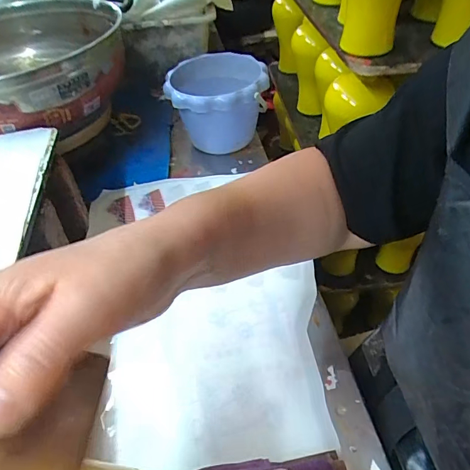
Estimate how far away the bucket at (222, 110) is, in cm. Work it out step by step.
Edges: (162, 88), (268, 87)
Physical span ≈ 17.2 cm
Apparent span = √((268 − 162)² + (88 − 87)²) = 106 px
Focal length ≈ 400 px
Distance from the camera = focal length × physical span ÷ apparent span = 400 × 17.2 ÷ 106 = 64.9 cm
